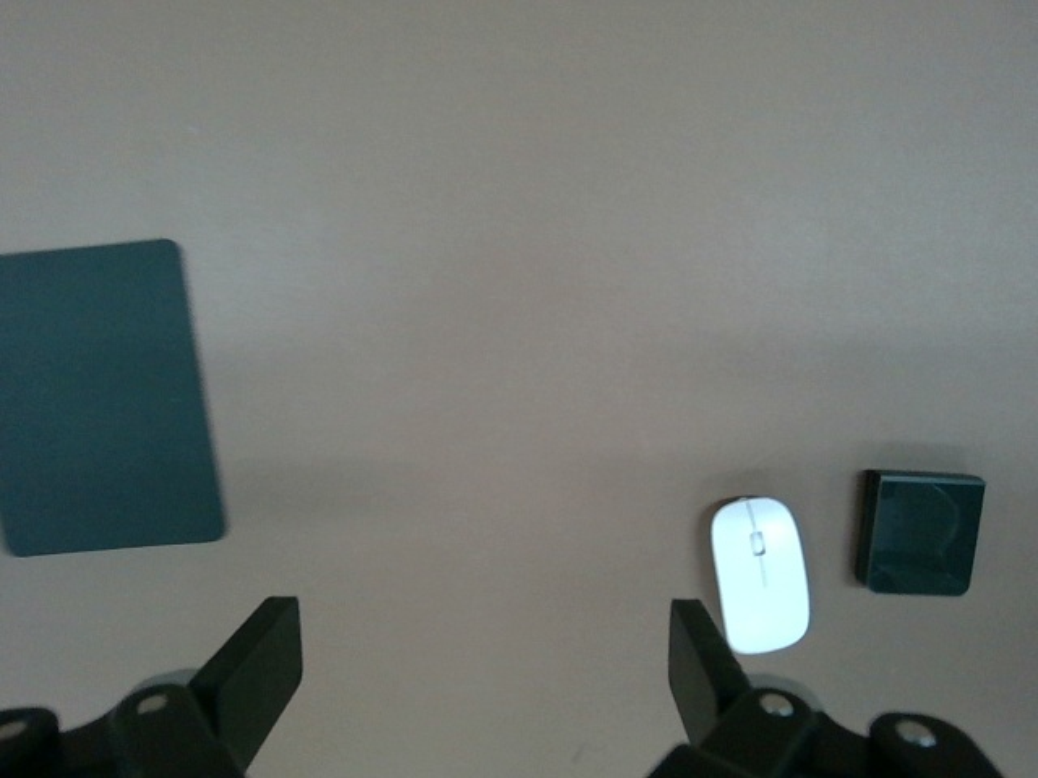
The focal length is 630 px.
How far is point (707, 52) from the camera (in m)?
0.387
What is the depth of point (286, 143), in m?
0.399
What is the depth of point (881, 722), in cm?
10.0
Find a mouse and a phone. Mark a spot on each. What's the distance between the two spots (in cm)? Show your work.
Mouse: at (759, 574), depth ≈ 41.6 cm
Phone: at (920, 530), depth ≈ 41.4 cm
Difference in the image plane ≈ 11.1 cm
Depth difference = 41.6 − 41.4 = 0.2 cm
Distance = √(difference in the image plane² + depth difference²) = √(11.1² + 0.2²) = 11.1 cm
